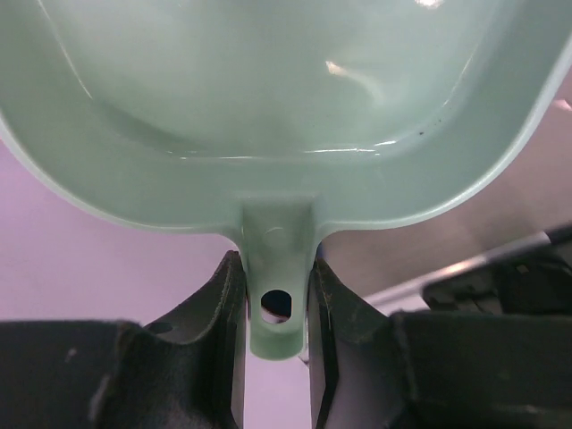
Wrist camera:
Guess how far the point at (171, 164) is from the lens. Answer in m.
0.120 m
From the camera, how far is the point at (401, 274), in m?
0.381 m
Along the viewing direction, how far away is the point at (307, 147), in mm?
122 mm
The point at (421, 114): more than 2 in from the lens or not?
Yes
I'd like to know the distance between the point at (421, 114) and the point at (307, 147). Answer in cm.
3.9 cm
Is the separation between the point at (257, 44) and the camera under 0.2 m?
Yes
